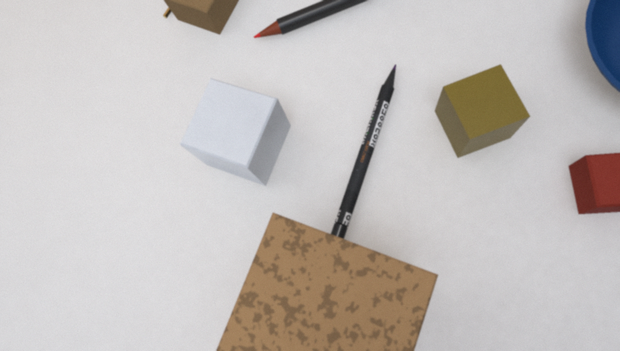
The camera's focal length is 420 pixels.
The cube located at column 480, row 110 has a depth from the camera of 22.5cm.
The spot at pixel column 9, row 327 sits 26.6cm from the camera.
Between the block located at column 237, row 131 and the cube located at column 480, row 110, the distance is 13.2cm.
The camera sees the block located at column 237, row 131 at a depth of 23.1cm.
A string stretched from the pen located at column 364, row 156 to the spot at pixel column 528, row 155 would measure 9.6cm.
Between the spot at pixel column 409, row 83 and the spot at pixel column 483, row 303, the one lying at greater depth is the spot at pixel column 409, row 83.
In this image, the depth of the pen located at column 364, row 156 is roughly 25.3cm.
